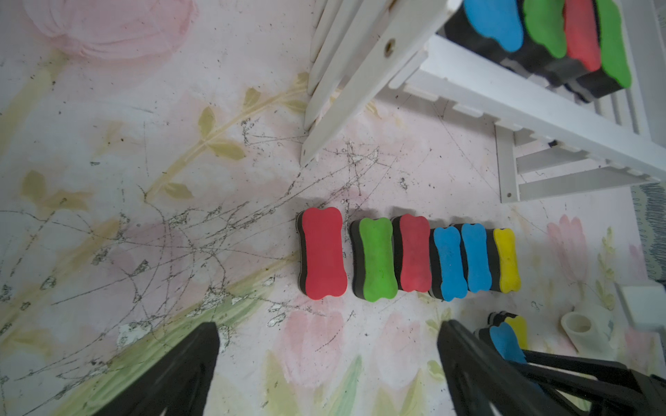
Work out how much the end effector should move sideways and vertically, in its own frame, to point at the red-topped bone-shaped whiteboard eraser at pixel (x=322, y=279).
0.5 cm to the left, 5.3 cm down

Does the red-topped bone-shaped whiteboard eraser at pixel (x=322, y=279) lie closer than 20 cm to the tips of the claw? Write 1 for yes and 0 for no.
1

